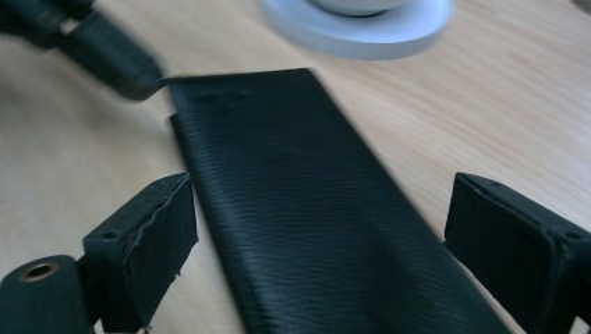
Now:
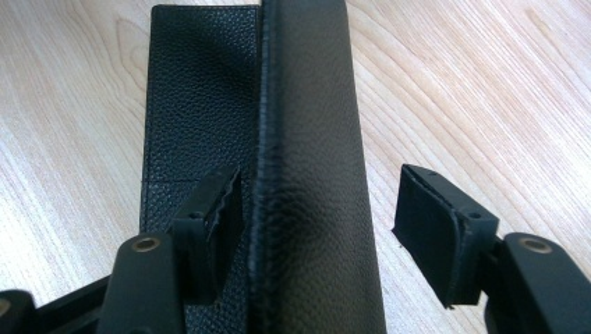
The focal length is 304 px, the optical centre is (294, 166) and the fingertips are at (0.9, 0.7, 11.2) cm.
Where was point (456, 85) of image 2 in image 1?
[484, 113]
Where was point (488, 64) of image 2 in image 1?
[502, 95]
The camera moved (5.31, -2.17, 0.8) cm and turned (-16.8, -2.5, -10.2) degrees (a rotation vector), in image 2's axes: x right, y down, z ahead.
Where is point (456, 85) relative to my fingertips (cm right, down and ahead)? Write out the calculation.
Same point in image 1: (484, 113)
Lens distortion: small
With the camera's turn undone = (484, 113) rotated by (16.8, 2.5, 10.2) degrees = (536, 52)
Shift in x = 536 - 456 = 80 px
Pixels from centre = 536 - 294 = 242 px
Depth = (focal length * move right - pixels from centre * move ahead) / shift = (304 * 5.31 - 242 * 0.8) / 80 = (1614.24 - 193.6) / 80 = 1420.64 / 80 = 17.8 cm
Right of the camera = (x - centre x) * depth / focal length = (456 - 294) * 17.8 / 304 = 9.5 cm
Down from the camera = (y - centre y) * depth / focal length = (85 - 166) * 17.8 / 304 = -4.7 cm
Offset = (right, down, depth) - fingertips = (9.5, -4.7, 17.8) - (0.9, 0.7, 11.2) = (8.6, -5.4, 6.6) cm
Between the fingers? no
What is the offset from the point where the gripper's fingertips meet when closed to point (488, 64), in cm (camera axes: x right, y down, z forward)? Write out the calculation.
Same point in image 1: (502, 95)
Lens distortion: small
With the camera's turn undone = (502, 95) rotated by (16.8, 2.5, 10.2) degrees = (565, 34)
Shift in x = 565 - 488 = 77 px
Pixels from centre = 565 - 294 = 271 px
Depth = (focal length * move right - pixels from centre * move ahead) / shift = (304 * 5.31 - 271 * 0.8) / 77 = (1614.24 - 216.8) / 77 = 1397.44 / 77 = 18.1 cm
Right of the camera = (x - centre x) * depth / focal length = (488 - 294) * 18.1 / 304 = 11.6 cm
Down from the camera = (y - centre y) * depth / focal length = (64 - 166) * 18.1 / 304 = -6.1 cm
Offset = (right, down, depth) - fingertips = (11.6, -6.1, 18.1) - (0.9, 0.7, 11.2) = (10.7, -6.8, 6.9) cm
Between the fingers? no
